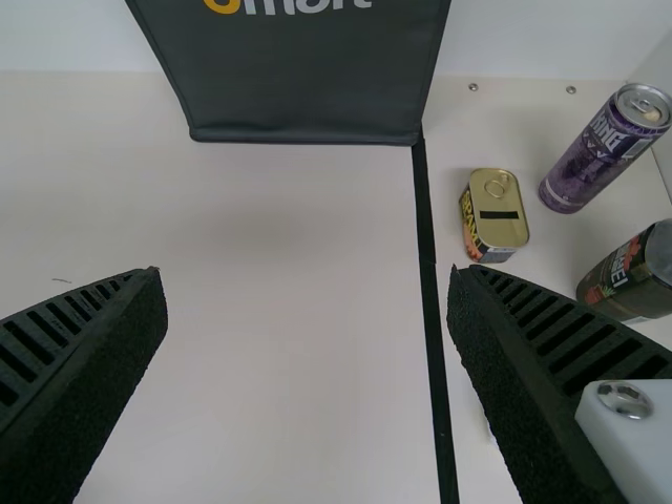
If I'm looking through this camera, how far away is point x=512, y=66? 22.9 inches
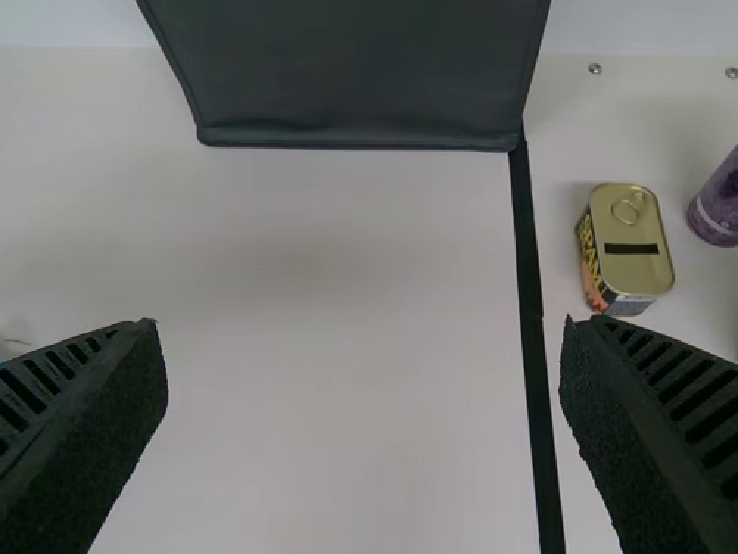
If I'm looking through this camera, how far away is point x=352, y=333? 18.2 inches
